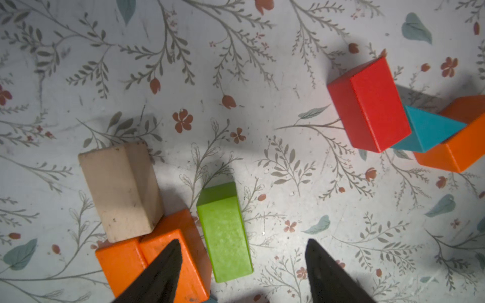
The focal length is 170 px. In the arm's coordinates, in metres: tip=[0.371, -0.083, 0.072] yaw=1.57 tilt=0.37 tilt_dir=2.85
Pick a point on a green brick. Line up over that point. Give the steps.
Green brick: pixel (223, 230)
Spot straight below the gripper: (238, 222)
Gap right in the picture ≈ -0.011 m
Gap up in the picture ≈ -0.005 m
Picture right, in the arm's axes = (cos(yaw), sin(yaw)) = (cos(1.57), sin(1.57)) = (0.001, 1.000)
Picture up, in the arm's axes = (-sin(yaw), cos(yaw)) = (-1.000, 0.001)
Move = gap right × picture right + gap up × picture up = -0.011 × (0.001, 1.000) + (-0.005) × (-1.000, 0.001) = (0.005, -0.011) m
New position = tip + move = (0.371, -0.083) + (0.005, -0.011) = (0.376, -0.094) m
Distance to move = √(0.005² + (-0.011)²) = 0.012 m
Lined up already (within 0.02 m)? 0.012 < 0.02, so yes
